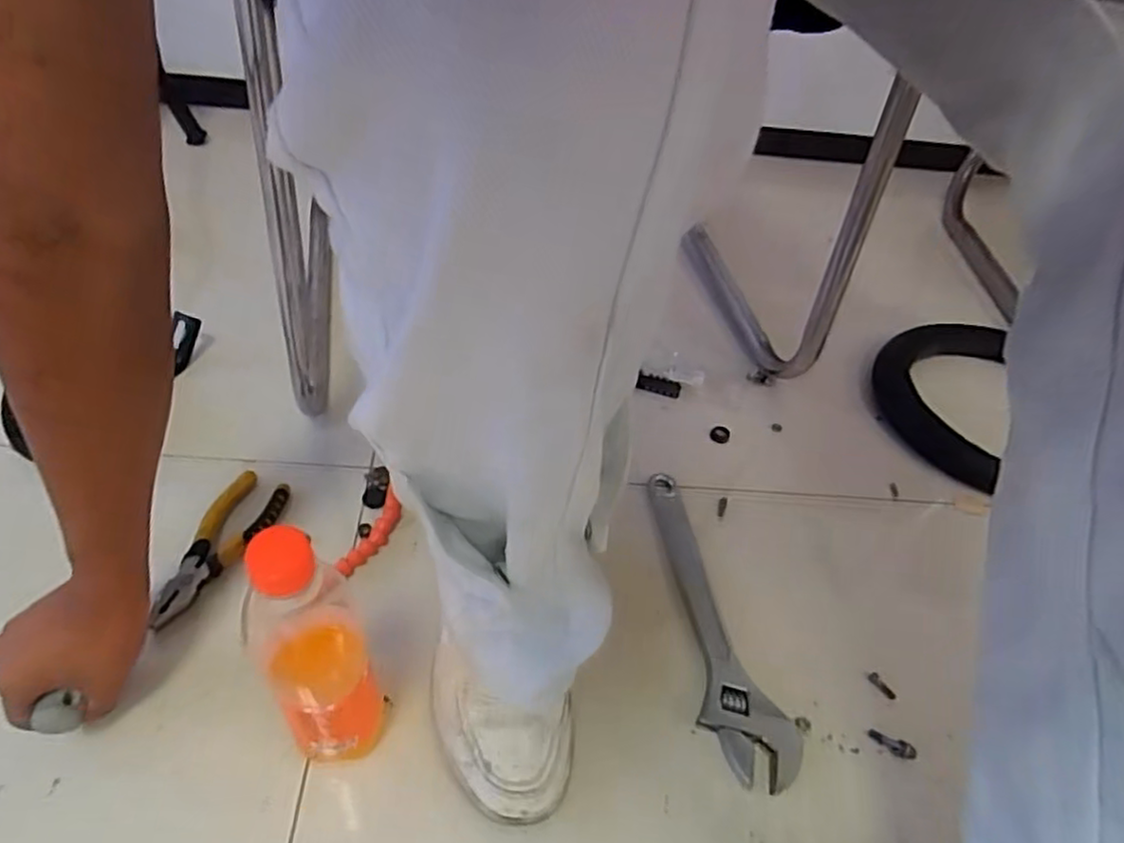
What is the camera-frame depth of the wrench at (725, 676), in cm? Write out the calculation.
Edge pixels: (647, 486), (794, 781)
Actual size across the line of sight ≈ 28.2 cm
Apparent size = √((794 - 647)² + (781 - 486)²) = 330 px
Focal length ≈ 680 px
Depth = focal length · actual size / apparent size = 680 · 28.2 / 330 = 58.1 cm
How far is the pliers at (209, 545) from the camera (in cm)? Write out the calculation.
Edge pixels: (149, 624), (289, 486)
Actual size across the line of sight ≈ 16.8 cm
Apparent size = √((289 - 149)² + (624 - 486)²) = 197 px
Depth = focal length · actual size / apparent size = 680 · 16.8 / 197 = 58.0 cm
